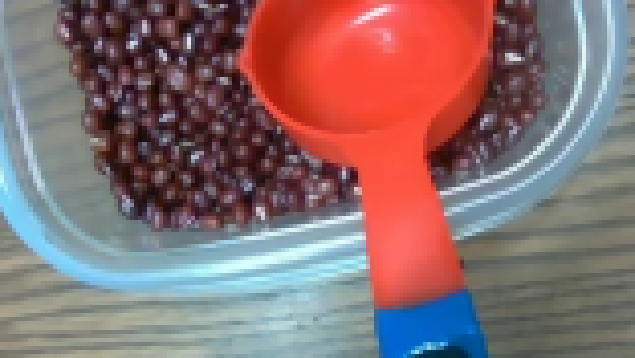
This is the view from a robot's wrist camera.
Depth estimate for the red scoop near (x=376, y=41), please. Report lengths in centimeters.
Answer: Estimated at 20.6 centimetres.
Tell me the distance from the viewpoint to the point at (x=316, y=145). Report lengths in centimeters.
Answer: Roughly 17.8 centimetres.
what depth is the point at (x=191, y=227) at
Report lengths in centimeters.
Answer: It's 21.1 centimetres away.
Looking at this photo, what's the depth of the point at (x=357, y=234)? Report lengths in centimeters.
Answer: Close to 16.6 centimetres.
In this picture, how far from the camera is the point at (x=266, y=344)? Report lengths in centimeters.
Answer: It's 24.3 centimetres away.
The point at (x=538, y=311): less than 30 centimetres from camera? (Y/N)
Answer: Y
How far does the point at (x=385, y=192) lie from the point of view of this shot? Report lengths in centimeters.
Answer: It's roughly 16.0 centimetres from the lens.
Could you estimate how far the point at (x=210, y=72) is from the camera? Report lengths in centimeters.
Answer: 21.9 centimetres.
